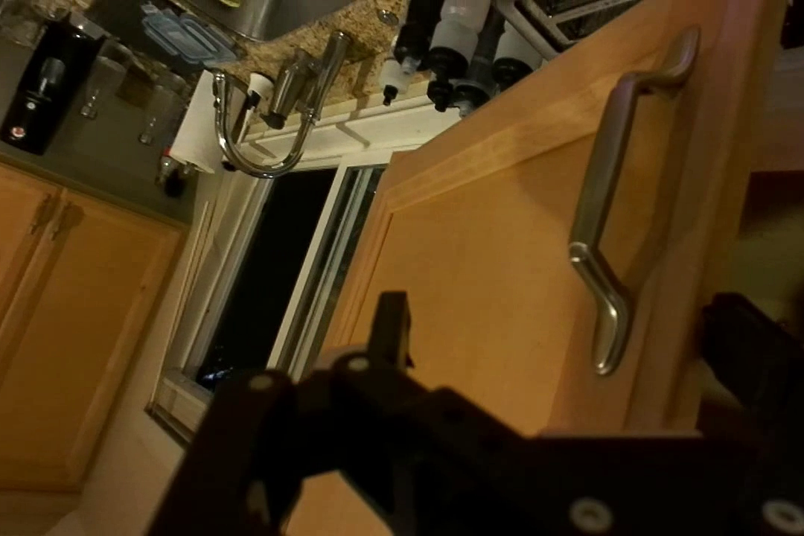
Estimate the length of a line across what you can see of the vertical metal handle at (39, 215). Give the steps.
Physical size ~ 12.2 cm
Endpoints: (34, 233), (47, 194)
Size in pixels = sqrt((47 - 34)**2 + (233 - 194)**2) = 41 px
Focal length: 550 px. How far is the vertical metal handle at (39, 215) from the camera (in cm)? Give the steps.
Depth = focal length * physical size / size in pixels = 550 * 12.2 / 41 = 163.7 cm
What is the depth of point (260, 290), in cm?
160.8
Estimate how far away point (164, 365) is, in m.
1.667
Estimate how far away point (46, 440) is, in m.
1.644
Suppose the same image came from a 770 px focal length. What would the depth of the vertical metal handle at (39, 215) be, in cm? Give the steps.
Depth = focal length * physical size / size in pixels = 770 * 12.2 / 41 = 229.1 cm
